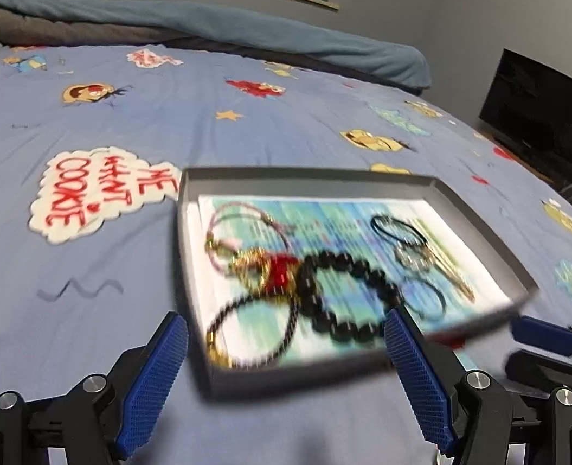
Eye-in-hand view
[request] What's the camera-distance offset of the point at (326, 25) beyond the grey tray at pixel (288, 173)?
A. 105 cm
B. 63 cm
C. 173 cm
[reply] C
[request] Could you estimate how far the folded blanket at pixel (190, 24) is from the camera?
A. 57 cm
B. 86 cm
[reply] B
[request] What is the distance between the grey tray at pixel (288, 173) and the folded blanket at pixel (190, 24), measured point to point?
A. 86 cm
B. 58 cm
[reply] A
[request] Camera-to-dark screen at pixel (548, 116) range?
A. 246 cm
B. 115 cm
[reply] B
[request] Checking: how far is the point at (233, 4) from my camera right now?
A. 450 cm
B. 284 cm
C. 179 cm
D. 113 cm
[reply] C
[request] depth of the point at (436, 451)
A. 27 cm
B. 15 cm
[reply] B
